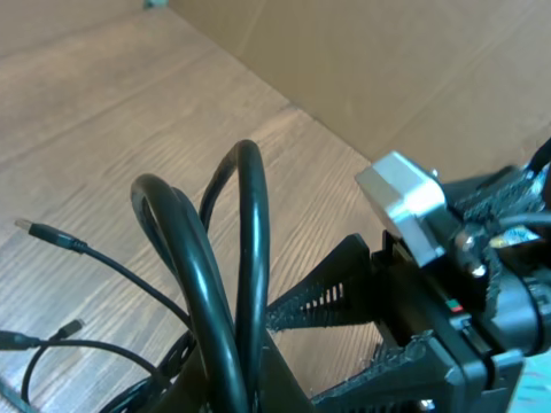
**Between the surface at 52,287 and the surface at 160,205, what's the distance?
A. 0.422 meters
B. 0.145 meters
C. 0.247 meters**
A

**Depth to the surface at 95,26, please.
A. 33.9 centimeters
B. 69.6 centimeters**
B

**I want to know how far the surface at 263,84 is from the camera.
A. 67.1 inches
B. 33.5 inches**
B

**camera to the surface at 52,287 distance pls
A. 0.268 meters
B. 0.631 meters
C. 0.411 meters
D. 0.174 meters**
C

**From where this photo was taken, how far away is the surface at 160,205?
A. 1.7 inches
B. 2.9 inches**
B

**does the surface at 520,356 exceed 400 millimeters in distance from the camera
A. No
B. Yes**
A

